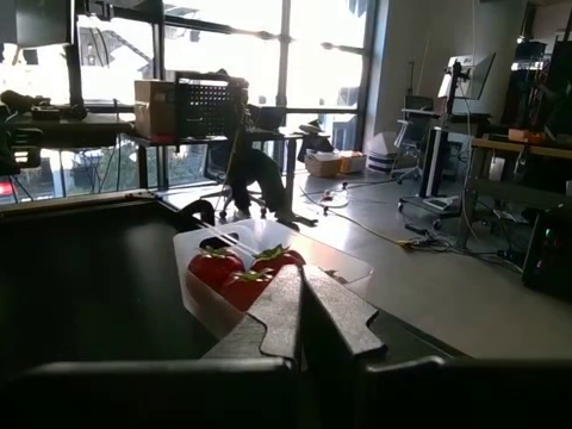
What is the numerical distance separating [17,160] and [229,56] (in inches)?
142.95

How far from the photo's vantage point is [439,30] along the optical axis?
493.0cm

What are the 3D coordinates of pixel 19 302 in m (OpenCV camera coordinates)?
(-0.306, 0.101, 0.426)

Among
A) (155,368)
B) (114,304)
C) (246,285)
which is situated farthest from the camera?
(114,304)

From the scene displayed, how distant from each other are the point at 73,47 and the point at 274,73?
3.189 m

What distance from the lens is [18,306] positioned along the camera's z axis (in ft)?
1.364

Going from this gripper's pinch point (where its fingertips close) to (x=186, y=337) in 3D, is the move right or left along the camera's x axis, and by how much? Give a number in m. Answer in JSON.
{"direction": "left", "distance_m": 0.107}

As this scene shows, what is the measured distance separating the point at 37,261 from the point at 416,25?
216.75 inches

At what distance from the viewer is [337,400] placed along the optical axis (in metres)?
0.072

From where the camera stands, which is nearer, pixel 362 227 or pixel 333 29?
pixel 362 227

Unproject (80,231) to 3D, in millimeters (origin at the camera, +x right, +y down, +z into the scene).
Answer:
(-357, 30, 652)

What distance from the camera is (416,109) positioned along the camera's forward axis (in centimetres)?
509.7

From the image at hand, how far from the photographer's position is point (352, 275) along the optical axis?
385 millimetres

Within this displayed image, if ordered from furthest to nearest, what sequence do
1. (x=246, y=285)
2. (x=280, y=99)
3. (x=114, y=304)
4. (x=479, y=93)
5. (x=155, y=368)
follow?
(x=280, y=99), (x=479, y=93), (x=114, y=304), (x=246, y=285), (x=155, y=368)

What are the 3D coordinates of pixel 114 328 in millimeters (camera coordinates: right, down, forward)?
(-179, 119, 394)

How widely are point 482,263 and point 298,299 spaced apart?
311.1 centimetres

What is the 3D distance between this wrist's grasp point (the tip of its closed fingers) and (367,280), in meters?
0.271

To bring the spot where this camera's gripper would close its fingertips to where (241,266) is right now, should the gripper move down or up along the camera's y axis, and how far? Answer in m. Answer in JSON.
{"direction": "down", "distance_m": 0.038}

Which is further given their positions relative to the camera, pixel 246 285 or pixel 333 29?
pixel 333 29

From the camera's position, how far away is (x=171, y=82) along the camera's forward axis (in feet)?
7.866

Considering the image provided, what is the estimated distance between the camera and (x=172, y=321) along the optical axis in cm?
41.4

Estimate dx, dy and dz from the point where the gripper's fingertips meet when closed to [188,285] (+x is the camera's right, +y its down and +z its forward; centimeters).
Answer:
(-11.1, 5.8, 30.5)

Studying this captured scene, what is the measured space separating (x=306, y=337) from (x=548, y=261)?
9.468 ft

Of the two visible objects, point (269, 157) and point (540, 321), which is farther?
point (269, 157)

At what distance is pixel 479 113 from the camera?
3.130 m

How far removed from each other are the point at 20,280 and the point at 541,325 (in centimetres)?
238.1

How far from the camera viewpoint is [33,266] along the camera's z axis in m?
0.513
